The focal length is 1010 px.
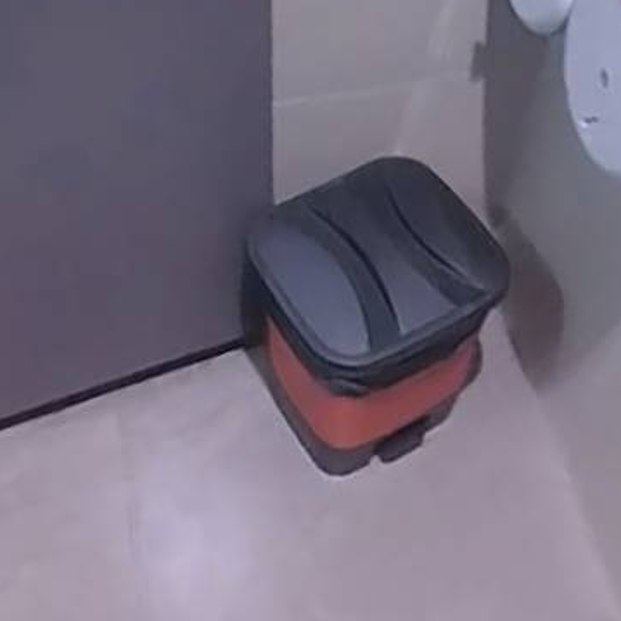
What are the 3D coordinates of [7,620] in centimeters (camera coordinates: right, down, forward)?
(-38.9, 39.6, 130.3)

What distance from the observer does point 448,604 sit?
1336mm

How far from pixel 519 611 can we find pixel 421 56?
70.4 cm

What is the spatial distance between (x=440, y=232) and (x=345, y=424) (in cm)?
28.0

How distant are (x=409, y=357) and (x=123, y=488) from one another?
47.0 cm

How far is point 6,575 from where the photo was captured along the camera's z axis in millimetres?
1335

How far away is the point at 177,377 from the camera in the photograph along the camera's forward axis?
1470mm

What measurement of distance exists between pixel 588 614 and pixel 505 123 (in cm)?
62.7

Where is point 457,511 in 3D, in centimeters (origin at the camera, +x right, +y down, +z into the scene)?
(19.3, 26.4, 138.8)

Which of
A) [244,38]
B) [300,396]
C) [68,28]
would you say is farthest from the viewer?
[300,396]

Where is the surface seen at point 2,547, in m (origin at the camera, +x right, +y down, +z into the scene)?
(-0.413, 0.317, 1.354)

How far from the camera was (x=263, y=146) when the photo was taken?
1.305 m

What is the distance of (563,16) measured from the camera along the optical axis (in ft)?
3.193

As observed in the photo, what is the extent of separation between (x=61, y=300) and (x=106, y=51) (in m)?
0.396

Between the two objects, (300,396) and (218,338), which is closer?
(300,396)

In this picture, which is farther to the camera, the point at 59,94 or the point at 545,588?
the point at 545,588

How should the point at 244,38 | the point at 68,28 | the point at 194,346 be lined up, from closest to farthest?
1. the point at 68,28
2. the point at 244,38
3. the point at 194,346

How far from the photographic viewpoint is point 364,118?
4.304 feet

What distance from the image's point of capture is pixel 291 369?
1.309 metres

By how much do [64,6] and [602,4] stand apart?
0.512m

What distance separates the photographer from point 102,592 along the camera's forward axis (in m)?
1.322

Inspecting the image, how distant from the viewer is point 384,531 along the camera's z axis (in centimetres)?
138.8

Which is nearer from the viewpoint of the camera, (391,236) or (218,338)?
(391,236)
